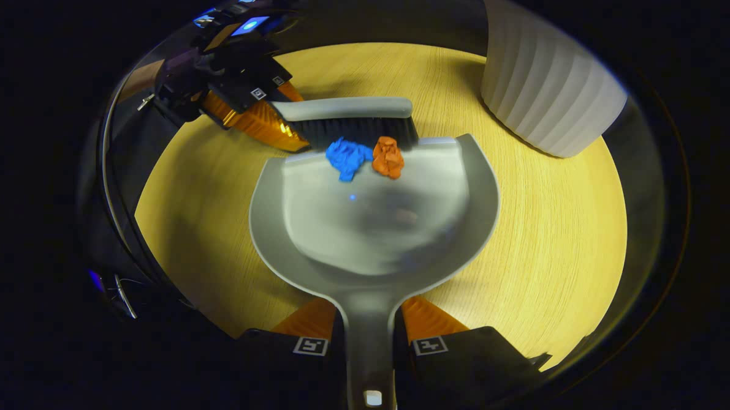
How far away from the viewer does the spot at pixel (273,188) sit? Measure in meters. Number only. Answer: 0.162
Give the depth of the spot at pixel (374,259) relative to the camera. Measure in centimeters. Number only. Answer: 13.9
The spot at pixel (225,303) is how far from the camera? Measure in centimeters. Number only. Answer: 15.1
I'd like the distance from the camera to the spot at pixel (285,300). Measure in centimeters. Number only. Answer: 14.6
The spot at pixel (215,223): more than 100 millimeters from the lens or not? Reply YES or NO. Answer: YES
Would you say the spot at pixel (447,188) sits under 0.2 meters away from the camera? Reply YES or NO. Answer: YES
